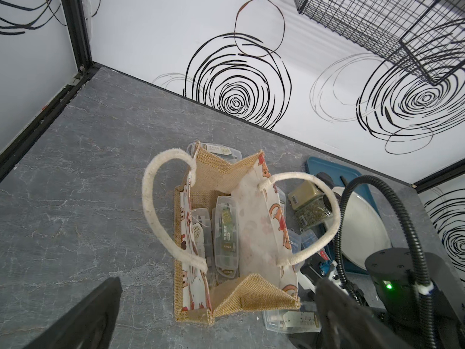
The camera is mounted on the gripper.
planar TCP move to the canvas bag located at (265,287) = right 0.057 meters / down 0.142 meters
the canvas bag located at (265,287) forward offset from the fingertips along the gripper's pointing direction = 0.096 meters
